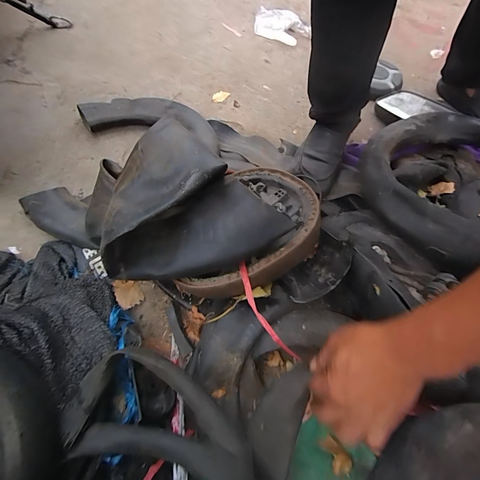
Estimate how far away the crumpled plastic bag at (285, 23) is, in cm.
93.6
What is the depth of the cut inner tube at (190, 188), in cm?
44.1
